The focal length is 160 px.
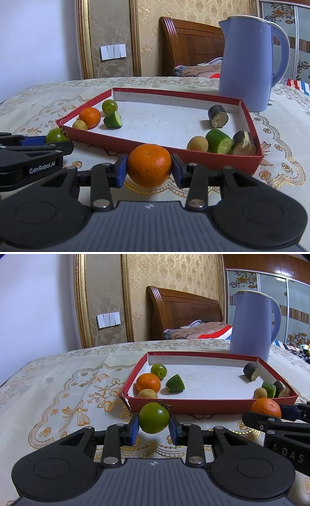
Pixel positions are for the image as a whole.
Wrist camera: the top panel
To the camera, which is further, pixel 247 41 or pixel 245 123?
pixel 247 41

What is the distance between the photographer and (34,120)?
330 mm

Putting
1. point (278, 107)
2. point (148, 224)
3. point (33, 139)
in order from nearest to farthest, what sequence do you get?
1. point (148, 224)
2. point (33, 139)
3. point (278, 107)

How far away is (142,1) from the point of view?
924mm

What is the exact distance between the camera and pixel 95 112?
29.0cm

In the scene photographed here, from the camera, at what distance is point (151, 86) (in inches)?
20.51

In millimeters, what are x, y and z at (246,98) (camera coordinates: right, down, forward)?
(222, -63, 343)

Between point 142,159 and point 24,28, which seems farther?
point 24,28

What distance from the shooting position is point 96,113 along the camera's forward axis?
291mm

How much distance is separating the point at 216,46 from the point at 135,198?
5.499ft

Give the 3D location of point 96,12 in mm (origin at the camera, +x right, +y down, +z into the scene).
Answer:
(-352, -683, 757)

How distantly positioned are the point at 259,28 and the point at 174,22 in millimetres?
1041

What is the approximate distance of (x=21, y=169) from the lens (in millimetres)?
85

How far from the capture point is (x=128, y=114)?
0.341 metres

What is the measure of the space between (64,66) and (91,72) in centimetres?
19.3

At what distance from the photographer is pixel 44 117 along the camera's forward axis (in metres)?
0.345

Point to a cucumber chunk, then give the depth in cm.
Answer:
[219, 140], 20.2 cm

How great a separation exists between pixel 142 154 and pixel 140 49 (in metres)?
1.125
